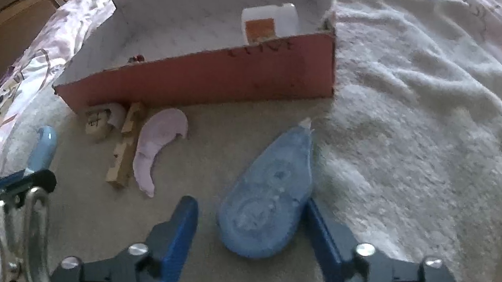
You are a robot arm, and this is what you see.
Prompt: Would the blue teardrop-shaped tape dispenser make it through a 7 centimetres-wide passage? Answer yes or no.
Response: yes

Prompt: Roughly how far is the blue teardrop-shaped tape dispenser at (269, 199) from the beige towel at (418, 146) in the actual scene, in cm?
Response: 10.0 centimetres

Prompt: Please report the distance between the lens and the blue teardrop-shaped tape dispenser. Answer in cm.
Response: 11.1 centimetres

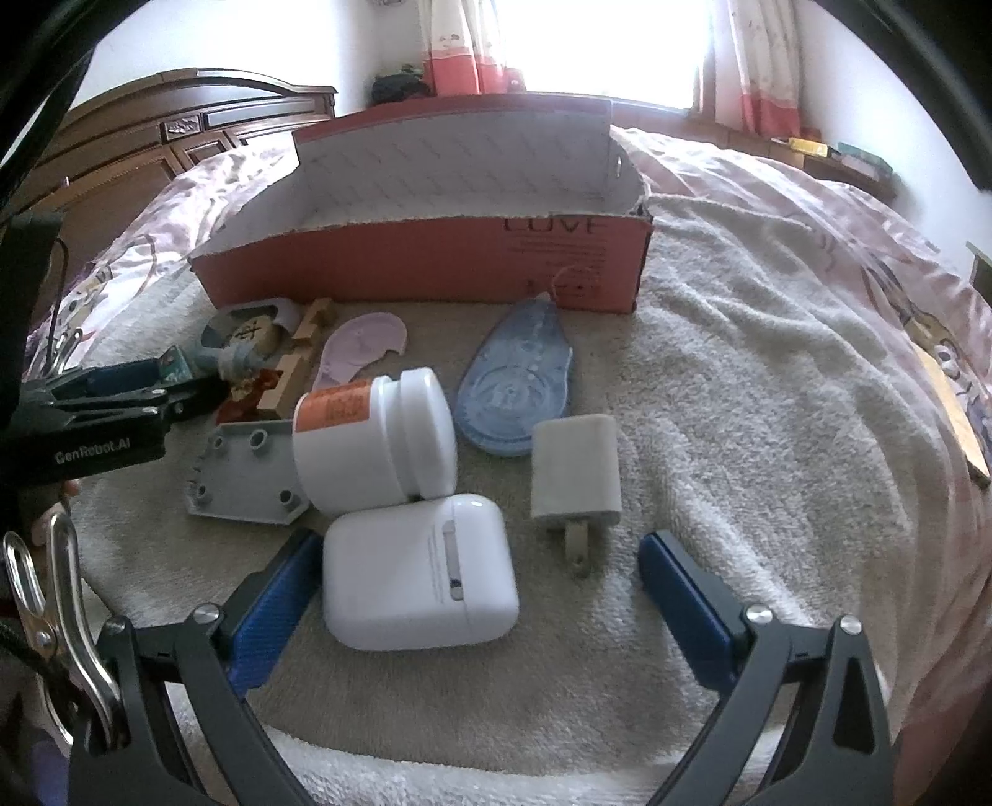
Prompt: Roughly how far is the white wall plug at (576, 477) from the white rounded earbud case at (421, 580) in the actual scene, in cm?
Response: 5.0 centimetres

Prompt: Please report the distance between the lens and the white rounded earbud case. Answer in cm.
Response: 8.9 centimetres

